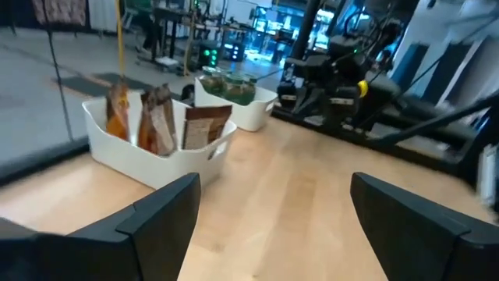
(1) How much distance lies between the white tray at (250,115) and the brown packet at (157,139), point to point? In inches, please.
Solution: 12.9
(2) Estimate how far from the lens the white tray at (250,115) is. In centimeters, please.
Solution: 61.9
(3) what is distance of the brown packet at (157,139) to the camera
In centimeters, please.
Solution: 32.0
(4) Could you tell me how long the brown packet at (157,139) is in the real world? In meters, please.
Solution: 0.088
